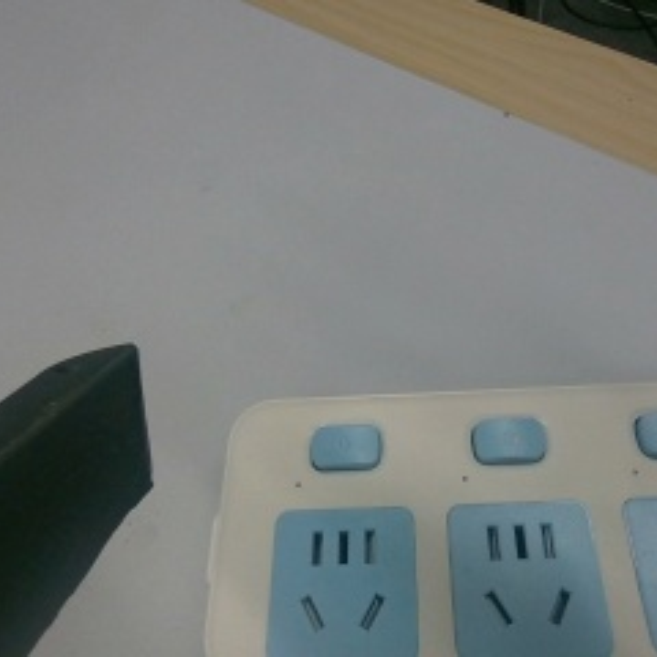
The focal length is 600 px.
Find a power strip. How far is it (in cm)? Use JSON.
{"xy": [450, 524], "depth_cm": 14.3}
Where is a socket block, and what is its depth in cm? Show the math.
Location: (529, 609)
Opposite edges: (453, 582), (601, 578)
Size in the image = √((601 − 453)² + (582 − 578)²) = 148 px
Physical size ≈ 3.3 cm
Distance = focal length × physical size / size in the image = 600 × 3.3 / 148 = 13.4 cm
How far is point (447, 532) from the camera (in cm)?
14.2
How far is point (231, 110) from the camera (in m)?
0.278
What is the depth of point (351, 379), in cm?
19.9
